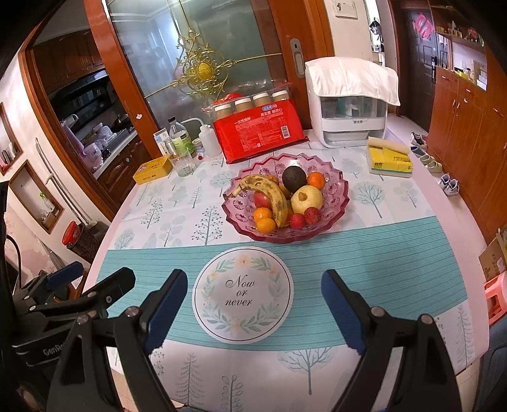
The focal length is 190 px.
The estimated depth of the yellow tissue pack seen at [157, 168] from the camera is 27.7 inches.
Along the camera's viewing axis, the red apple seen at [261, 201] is 16.8 inches out.
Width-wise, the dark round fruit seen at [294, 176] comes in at 2.2 inches.
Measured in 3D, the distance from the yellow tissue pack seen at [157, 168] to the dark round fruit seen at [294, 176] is 22.7 inches.
